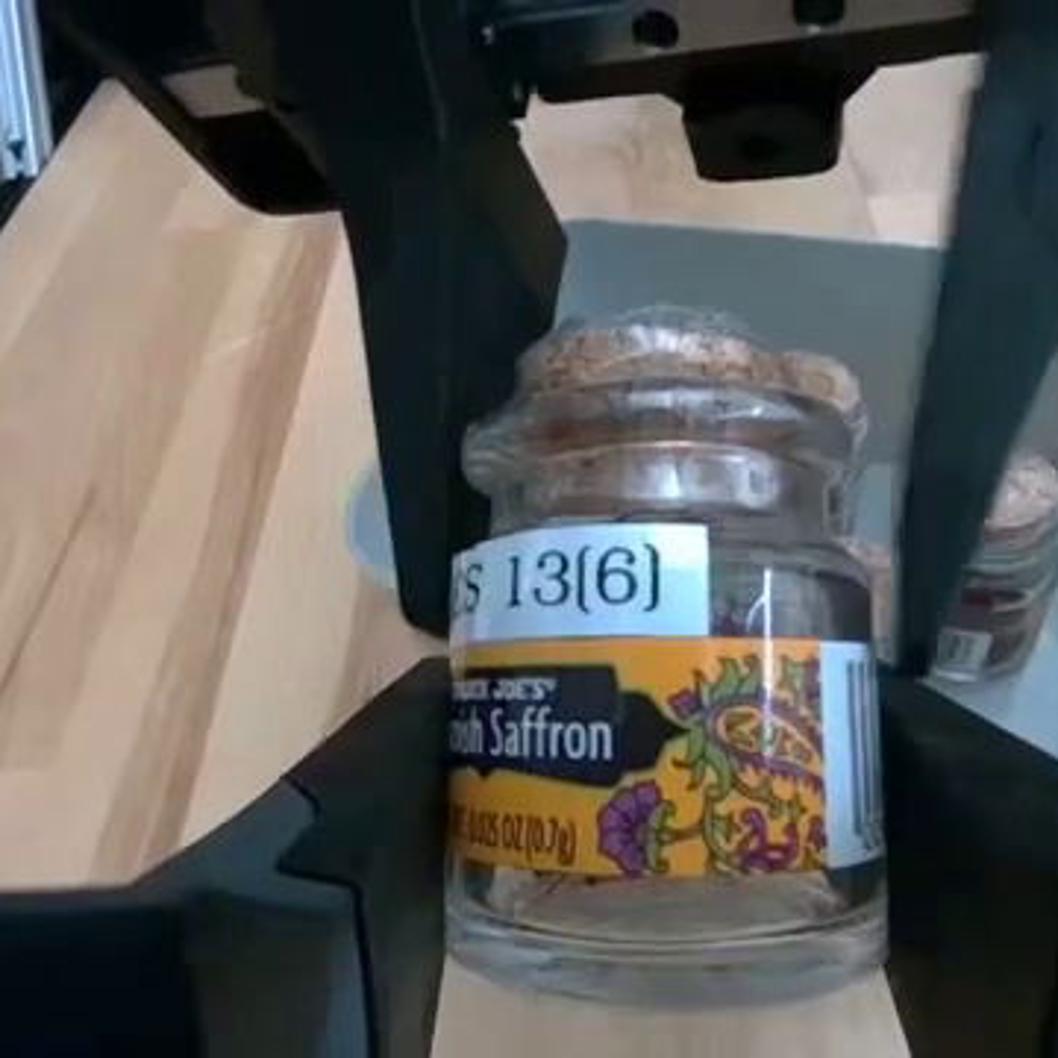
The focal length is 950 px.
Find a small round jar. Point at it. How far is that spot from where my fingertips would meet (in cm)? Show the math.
Where the fingertips would meet: pixel (661, 695), depth ≈ 10.9 cm
Small round jar: pixel (709, 906), depth ≈ 7.2 cm
Ahead = object depth − fingertip depth = 7.2 − 10.9 = -3.7 cm
Right of the fingertips ≈ 0.0 cm
Down from the fingertips ≈ 1.0 cm
Distance = √(ahead² + right² + down²) = √((-3.7)² + 0.0² + 1.0²) = 3.8 cm
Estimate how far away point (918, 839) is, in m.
0.081
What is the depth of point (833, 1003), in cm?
21.4
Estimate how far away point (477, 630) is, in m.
0.083
